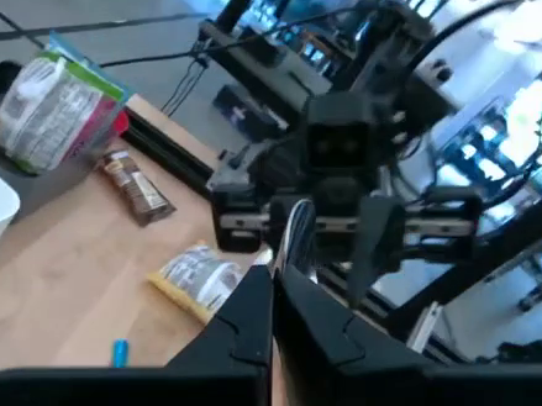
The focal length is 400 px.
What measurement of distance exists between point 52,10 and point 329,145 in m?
3.309

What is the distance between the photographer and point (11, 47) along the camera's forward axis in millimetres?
2169

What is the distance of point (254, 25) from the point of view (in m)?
1.048

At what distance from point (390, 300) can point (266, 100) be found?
1.814ft

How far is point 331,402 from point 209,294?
16.80 inches

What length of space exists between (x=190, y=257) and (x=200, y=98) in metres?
3.058

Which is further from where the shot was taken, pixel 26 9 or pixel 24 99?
pixel 26 9

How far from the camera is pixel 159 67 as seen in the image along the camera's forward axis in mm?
3263

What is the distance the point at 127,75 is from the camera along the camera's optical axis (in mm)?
2790

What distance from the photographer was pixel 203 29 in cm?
103.6

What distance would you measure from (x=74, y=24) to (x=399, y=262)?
10.826 ft

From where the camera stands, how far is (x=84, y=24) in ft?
9.683

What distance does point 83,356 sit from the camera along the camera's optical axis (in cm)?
36.2

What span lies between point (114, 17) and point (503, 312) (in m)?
4.471

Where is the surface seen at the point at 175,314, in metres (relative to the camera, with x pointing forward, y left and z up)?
(0.472, 0.115, -0.134)

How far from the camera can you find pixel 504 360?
816 millimetres

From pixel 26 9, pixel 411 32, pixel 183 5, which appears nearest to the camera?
pixel 411 32

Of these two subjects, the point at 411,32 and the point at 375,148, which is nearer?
the point at 375,148

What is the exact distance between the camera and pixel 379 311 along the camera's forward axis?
77.7cm

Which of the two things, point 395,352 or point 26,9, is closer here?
point 395,352

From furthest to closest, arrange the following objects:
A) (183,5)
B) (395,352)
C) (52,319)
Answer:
(183,5), (52,319), (395,352)

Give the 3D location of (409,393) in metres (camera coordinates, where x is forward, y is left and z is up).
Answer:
(0.040, -0.013, -0.018)

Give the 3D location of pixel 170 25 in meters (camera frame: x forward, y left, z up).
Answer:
(4.292, 1.098, 1.942)
